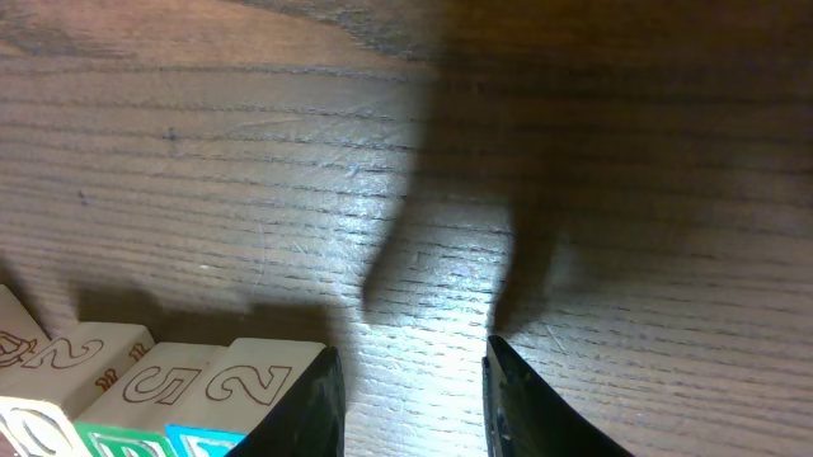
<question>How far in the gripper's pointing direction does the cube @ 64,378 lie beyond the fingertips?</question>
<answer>10 mm</answer>
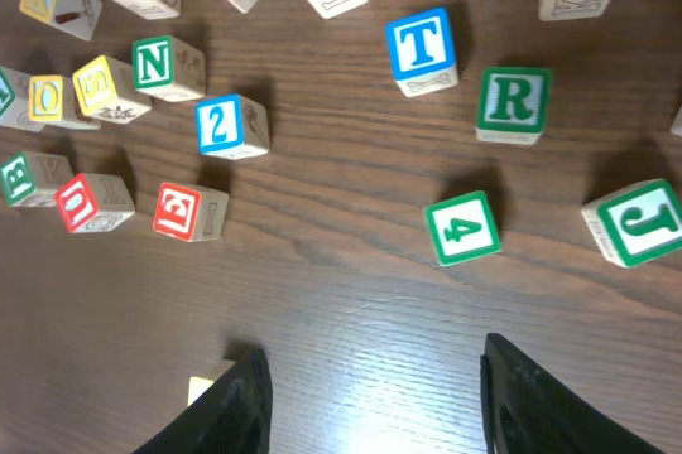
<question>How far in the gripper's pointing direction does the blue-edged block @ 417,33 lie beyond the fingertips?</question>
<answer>148 mm</answer>
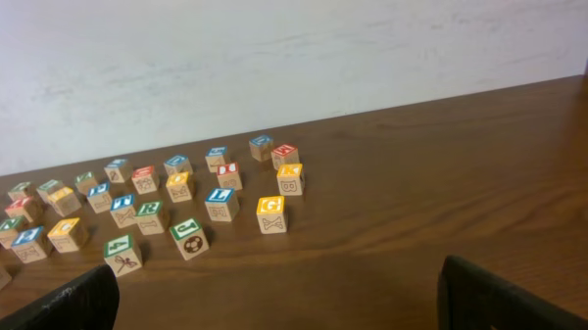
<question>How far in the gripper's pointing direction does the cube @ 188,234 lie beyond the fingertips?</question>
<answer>211 mm</answer>
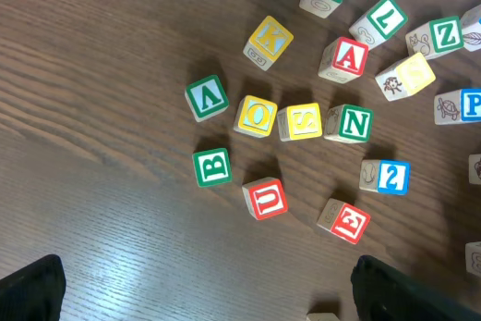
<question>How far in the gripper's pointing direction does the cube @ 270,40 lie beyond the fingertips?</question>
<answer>214 mm</answer>
